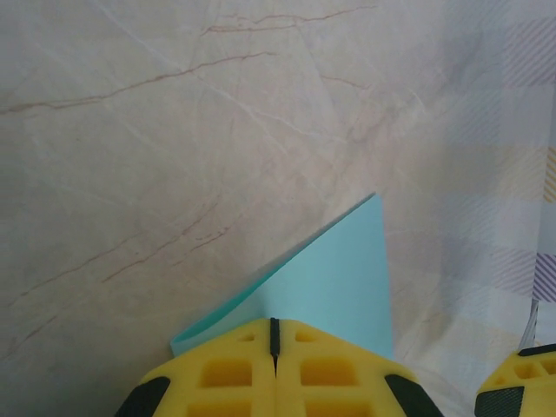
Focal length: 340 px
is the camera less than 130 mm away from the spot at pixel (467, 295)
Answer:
no
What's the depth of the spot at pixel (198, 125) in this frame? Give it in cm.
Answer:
7.4 cm
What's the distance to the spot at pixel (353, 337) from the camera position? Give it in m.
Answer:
0.133 m
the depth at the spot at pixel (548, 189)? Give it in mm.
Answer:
528 mm
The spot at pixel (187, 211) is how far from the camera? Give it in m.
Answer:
0.075 m
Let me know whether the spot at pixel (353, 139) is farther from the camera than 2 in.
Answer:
yes
